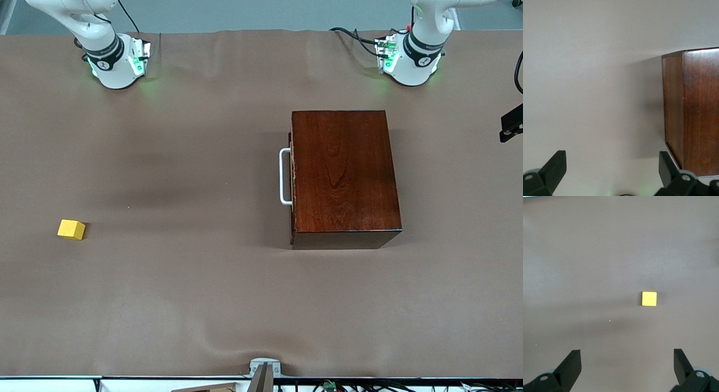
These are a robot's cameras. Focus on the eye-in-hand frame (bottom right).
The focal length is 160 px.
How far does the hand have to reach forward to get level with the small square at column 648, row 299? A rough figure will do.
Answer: approximately 0.39 metres
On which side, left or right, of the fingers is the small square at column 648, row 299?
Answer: right
